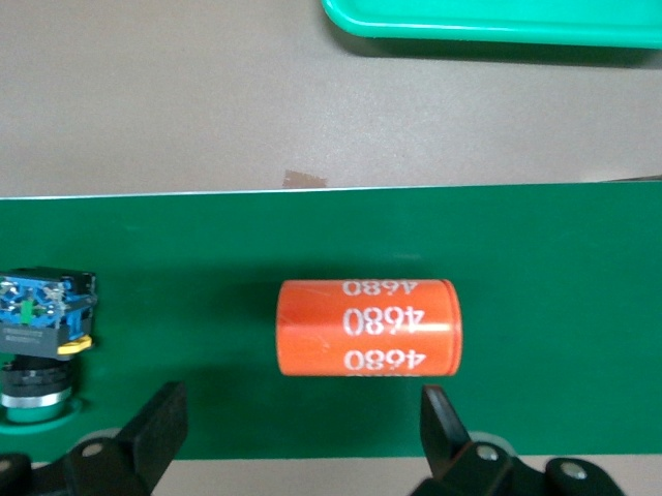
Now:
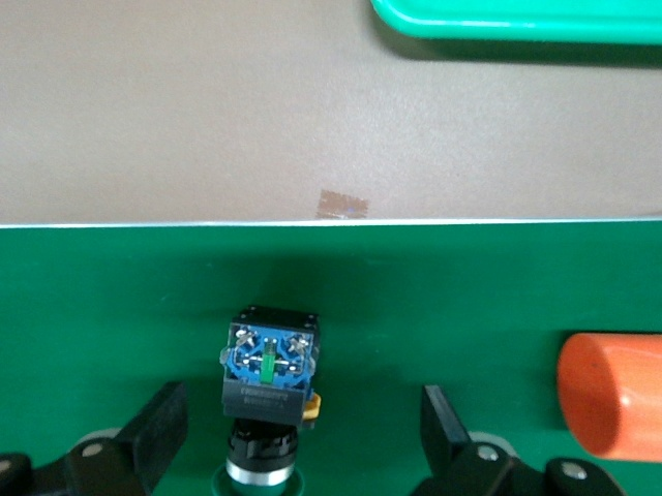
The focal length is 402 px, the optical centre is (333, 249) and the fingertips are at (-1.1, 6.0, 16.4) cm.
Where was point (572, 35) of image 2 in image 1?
[490, 36]
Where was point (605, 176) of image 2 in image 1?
[527, 155]
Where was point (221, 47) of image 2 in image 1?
[195, 44]
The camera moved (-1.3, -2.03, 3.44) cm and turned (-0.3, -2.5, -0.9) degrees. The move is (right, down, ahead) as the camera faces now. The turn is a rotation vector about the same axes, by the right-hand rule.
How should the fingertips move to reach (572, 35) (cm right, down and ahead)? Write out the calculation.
Same point in image 1: (490, 36)
Lens distortion: small
With the camera's turn undone = (490, 36) rotated by (0.3, 2.5, 0.9) degrees = (515, 32)
Parallax in x = 515 − 572 = -57 px
Pixels from centre = 515 − 333 = 182 px
Depth = (focal length × move right − pixels from centre × move ahead) ÷ parallax = (402 × (-1.3) − 182 × 3.44) ÷ (-57) = (-522.6 − 626.08) ÷ (-57) = -1148.68 ÷ (-57) = 20.2 cm
Right of the camera ≈ 12.2 cm
Down from the camera ≈ -10.9 cm
Offset = (right, down, depth) − fingertips = (12.2, -10.9, 20.2) − (-1.1, 6.0, 16.4) = (13.3, -16.9, 3.8) cm
Would closing now pinch that exact spot? no
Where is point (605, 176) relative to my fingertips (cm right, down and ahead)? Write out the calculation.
Same point in image 1: (527, 155)
Lens distortion: small
With the camera's turn undone = (527, 155) rotated by (0.3, 2.5, 0.9) degrees = (551, 154)
Parallax in x = 551 − 605 = -54 px
Pixels from centre = 551 − 333 = 218 px
Depth = (focal length × move right − pixels from centre × move ahead) ÷ parallax = (402 × (-1.3) − 218 × 3.44) ÷ (-54) = (-522.6 − 749.92) ÷ (-54) = -1272.52 ÷ (-54) = 23.6 cm
Right of the camera ≈ 16.2 cm
Down from the camera ≈ -4.4 cm
Offset = (right, down, depth) − fingertips = (16.2, -4.4, 23.6) − (-1.1, 6.0, 16.4) = (17.3, -10.4, 7.2) cm
Would closing now pinch that exact spot? no
